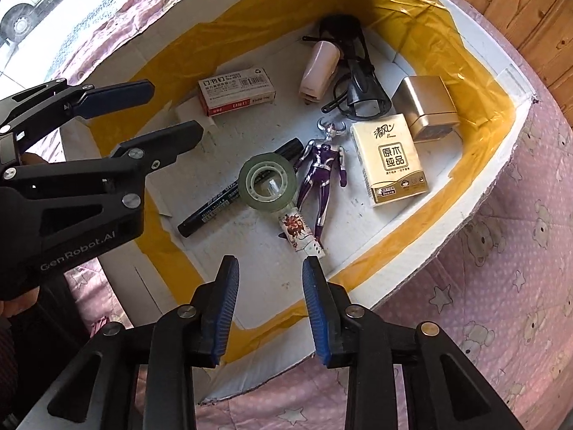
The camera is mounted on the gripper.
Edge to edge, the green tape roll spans 5 cm.
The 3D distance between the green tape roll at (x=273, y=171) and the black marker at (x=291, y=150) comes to 3 cm.
